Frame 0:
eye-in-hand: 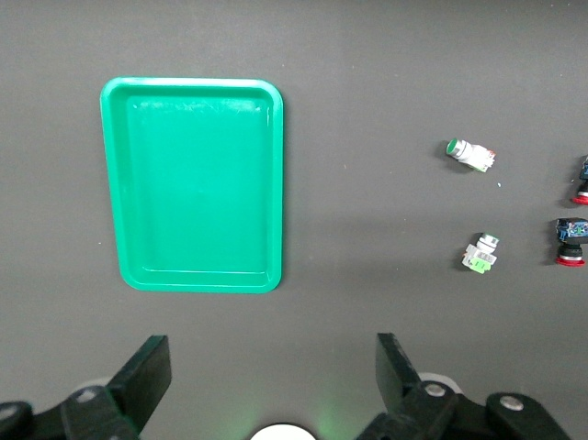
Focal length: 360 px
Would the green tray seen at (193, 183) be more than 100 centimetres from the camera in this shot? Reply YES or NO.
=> NO
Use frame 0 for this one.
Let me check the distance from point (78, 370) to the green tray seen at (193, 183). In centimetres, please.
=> 43.3
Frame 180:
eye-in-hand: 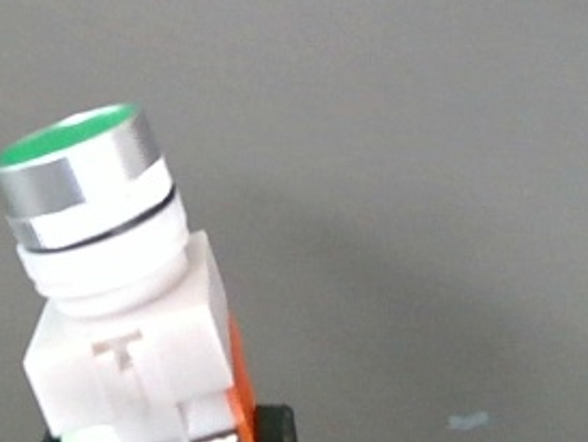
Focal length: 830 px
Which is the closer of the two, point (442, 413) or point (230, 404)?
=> point (230, 404)
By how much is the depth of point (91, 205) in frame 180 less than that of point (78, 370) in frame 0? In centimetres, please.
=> 54.0
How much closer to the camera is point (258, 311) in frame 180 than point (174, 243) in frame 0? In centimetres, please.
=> 21.5
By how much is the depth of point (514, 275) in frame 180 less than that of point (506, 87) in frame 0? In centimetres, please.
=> 15.2
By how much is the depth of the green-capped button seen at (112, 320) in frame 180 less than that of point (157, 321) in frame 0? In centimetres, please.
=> 50.3
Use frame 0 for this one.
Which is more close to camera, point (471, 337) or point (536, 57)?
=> point (536, 57)
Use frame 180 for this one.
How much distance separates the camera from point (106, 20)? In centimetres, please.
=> 34.4
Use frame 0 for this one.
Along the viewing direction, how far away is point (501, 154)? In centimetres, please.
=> 55.2
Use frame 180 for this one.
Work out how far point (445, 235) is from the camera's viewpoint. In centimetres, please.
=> 36.8
